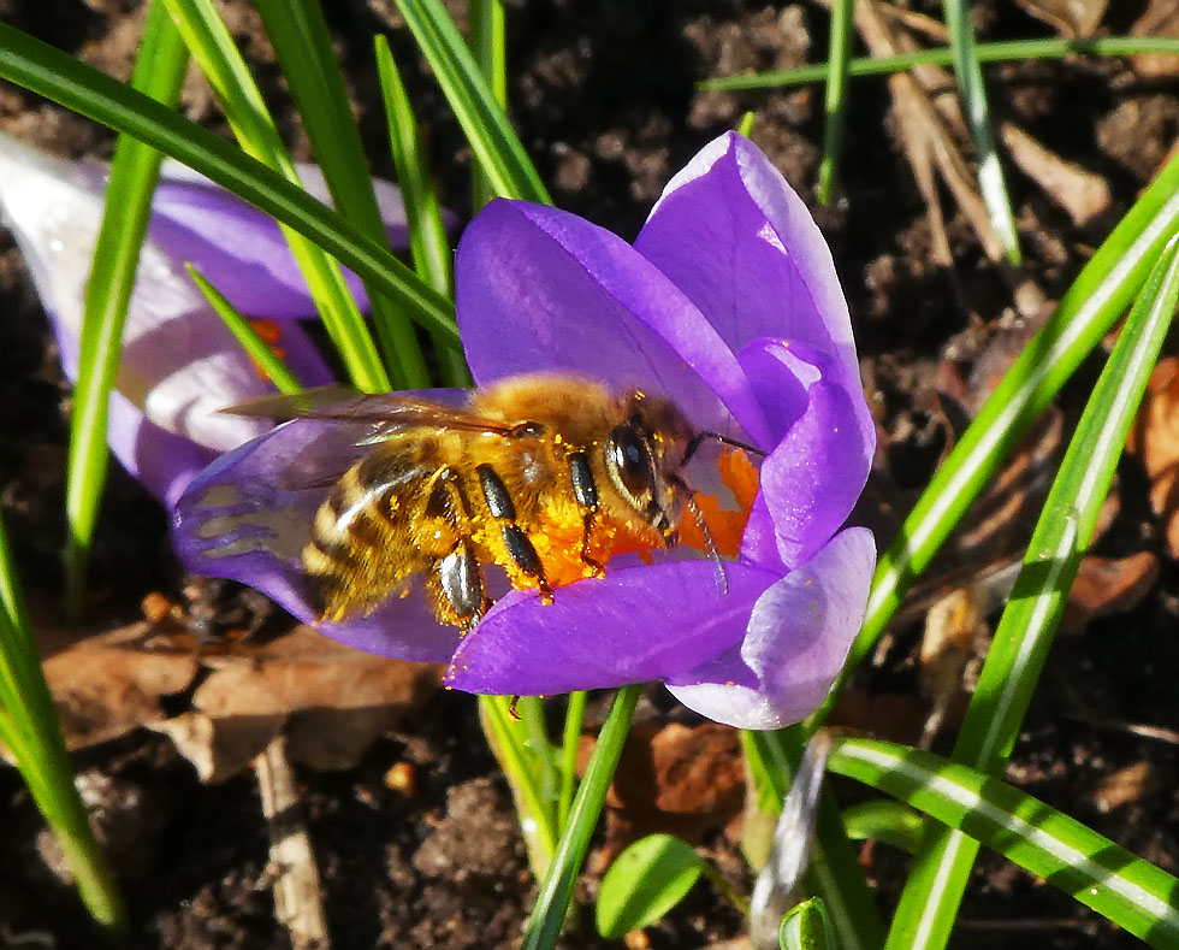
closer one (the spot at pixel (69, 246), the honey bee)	the honey bee
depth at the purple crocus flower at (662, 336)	0.06 m
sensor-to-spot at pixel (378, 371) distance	0.08 m
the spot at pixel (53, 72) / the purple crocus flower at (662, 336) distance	0.02 m
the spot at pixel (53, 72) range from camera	0.06 m
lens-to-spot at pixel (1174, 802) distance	0.09 m
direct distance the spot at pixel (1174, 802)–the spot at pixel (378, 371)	0.04 m
